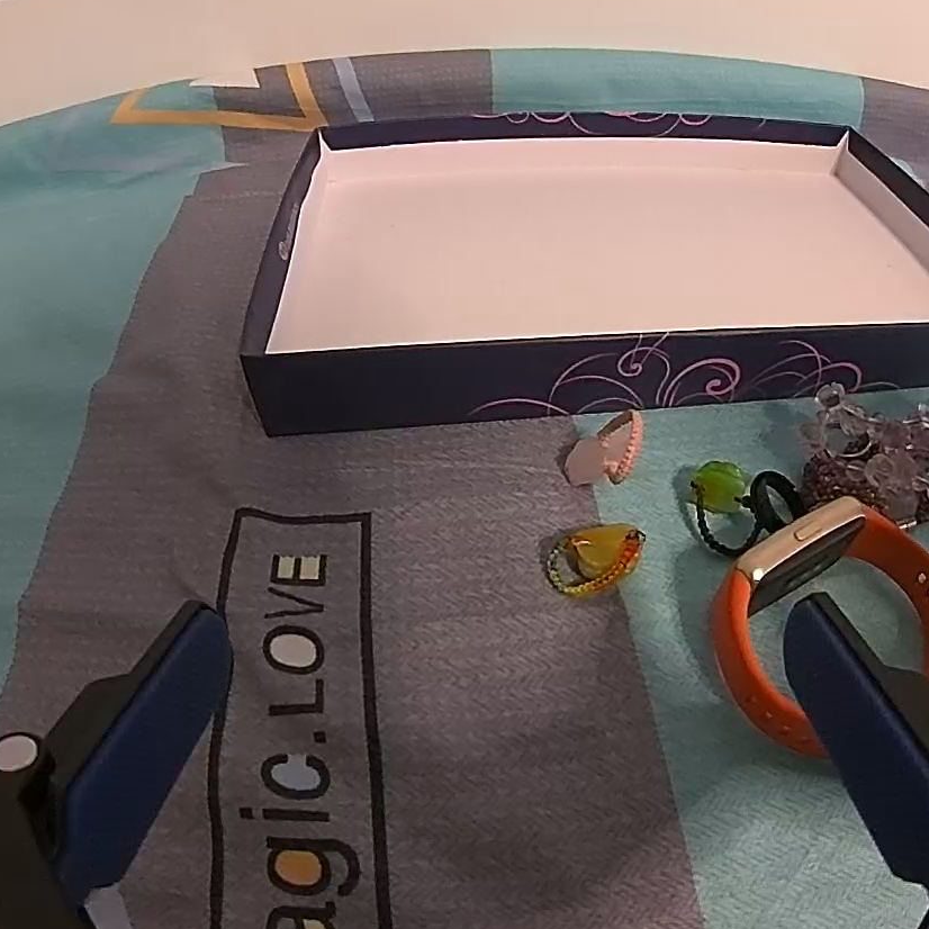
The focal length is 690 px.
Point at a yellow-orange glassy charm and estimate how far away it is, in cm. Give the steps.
Pixel: (588, 559)
Endpoints: (544, 568), (640, 553)
Apparent size = √((640 − 544)² + (568 − 553)²) = 97 px
Actual size ≈ 2.5 cm
Depth = focal length × actual size / apparent size = 690 × 2.5 / 97 = 17.8 cm
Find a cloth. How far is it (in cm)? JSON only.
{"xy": [613, 914], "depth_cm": 11.0}
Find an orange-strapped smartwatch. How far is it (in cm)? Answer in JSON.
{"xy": [845, 529], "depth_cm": 15.6}
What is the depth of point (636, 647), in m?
0.16
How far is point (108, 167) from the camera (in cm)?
37.3
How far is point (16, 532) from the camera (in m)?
0.17
